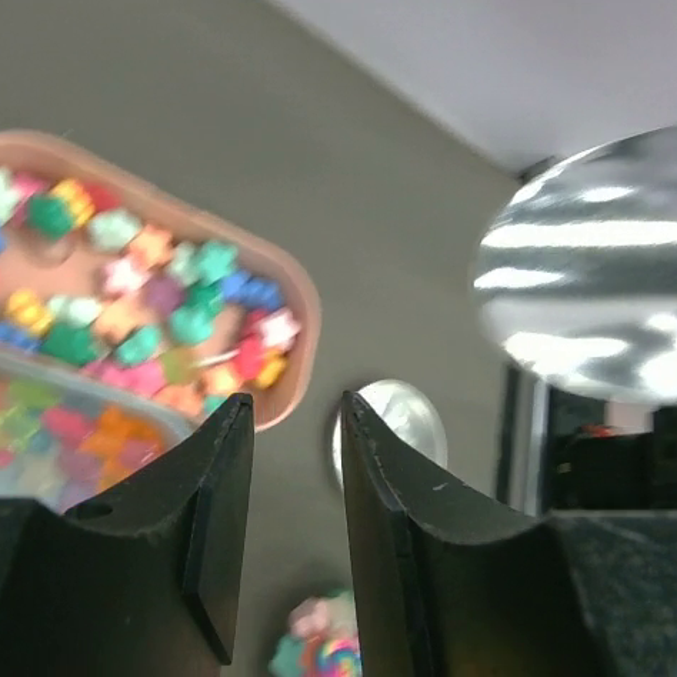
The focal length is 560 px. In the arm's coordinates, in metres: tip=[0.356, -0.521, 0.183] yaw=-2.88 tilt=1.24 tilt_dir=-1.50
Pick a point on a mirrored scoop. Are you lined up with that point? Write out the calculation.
Mirrored scoop: at (609, 262)
Where the gripper would land if lowered vertically: (144, 460)
Gap right in the image ≈ 0.032 m
Gap up in the image ≈ 0.019 m
Image right, in the arm's axes = (cos(yaw), sin(yaw)) = (cos(-2.88), sin(-2.88)) = (-0.966, -0.259)
Image up, in the arm's axes = (-sin(yaw), cos(yaw)) = (0.259, -0.966)
Move = gap right × image right + gap up × image up = 0.032 × (-0.966, -0.259) + 0.019 × (0.259, -0.966) = (-0.026, -0.027) m
Target = tip + move = (0.356, -0.521) + (-0.026, -0.027) = (0.330, -0.548) m
Length of the move = √((-0.026)² + (-0.027)²) = 0.037 m
Lined up (within 0.02 m)? 0.037 ≥ 0.02, so no
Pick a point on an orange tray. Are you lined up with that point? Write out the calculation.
Orange tray: at (47, 156)
Where the gripper would land if lowered vertically: (144, 460)
Gap right in the image ≈ -0.068 m
Gap up in the image ≈ 0.133 m
Image right, in the arm's axes = (cos(yaw), sin(yaw)) = (cos(-2.88), sin(-2.88)) = (-0.966, -0.259)
Image up, in the arm's axes = (-sin(yaw), cos(yaw)) = (0.259, -0.966)
Move = gap right × image right + gap up × image up = -0.068 × (-0.966, -0.259) + 0.133 × (0.259, -0.966) = (0.100, -0.111) m
Target = tip + move = (0.356, -0.521) + (0.100, -0.111) = (0.456, -0.632) m
Length of the move = √(0.100² + (-0.111)²) = 0.149 m
Lined up (within 0.02 m)? 0.149 ≥ 0.02, so no
